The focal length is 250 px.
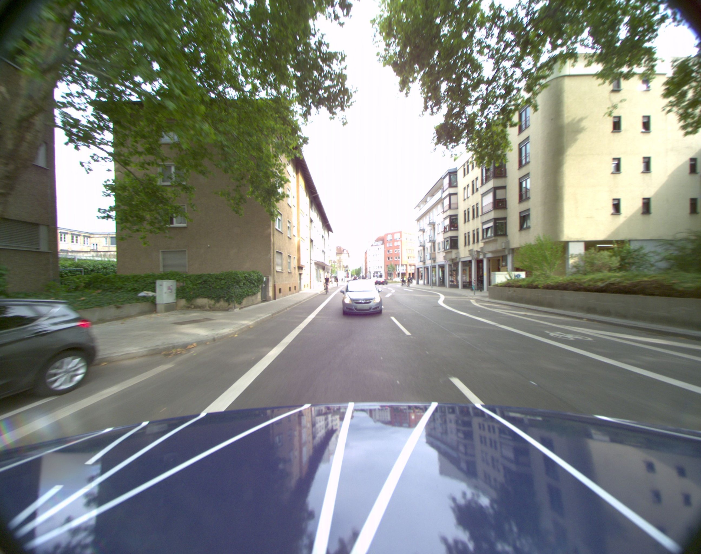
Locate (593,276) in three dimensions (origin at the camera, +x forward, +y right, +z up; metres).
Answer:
(10.90, 10.68, 0.14)

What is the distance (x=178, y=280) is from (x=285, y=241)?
31.6 feet

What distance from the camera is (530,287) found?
1281cm

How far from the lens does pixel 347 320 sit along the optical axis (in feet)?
32.1

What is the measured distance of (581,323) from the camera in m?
8.73

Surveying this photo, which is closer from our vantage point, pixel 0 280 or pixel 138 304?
pixel 0 280

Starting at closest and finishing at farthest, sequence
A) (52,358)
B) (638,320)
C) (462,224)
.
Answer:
(52,358) → (638,320) → (462,224)

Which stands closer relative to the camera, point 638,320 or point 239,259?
point 638,320

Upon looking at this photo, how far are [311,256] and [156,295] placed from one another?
2195cm

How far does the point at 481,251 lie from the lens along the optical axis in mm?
20426

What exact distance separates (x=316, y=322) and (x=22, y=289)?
40.6ft

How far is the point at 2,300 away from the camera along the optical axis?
6.77m

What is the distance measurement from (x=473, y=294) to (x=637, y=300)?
13.1m

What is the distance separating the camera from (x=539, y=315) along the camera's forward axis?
1048 centimetres

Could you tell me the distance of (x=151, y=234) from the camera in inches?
522

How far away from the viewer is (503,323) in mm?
8777

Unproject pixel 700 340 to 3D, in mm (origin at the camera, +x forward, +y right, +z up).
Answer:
(6002, 8486, -1483)

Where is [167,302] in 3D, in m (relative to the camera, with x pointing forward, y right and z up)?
(10.52, -7.88, -0.96)

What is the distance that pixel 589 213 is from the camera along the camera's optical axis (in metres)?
15.9

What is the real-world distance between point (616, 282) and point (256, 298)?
15.5 meters

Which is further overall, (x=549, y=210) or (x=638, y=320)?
(x=549, y=210)

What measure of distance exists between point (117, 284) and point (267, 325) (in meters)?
7.67

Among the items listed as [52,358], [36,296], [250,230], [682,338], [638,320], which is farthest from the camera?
[250,230]
